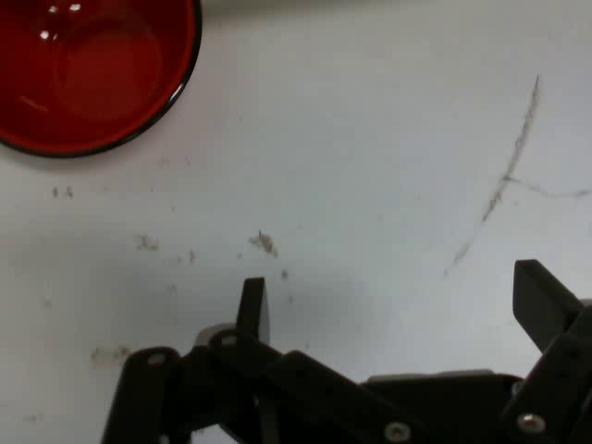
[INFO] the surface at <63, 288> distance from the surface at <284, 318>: 134 mm
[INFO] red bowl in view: yes
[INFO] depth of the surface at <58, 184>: 349 mm
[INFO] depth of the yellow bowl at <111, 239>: no yellow bowl in view
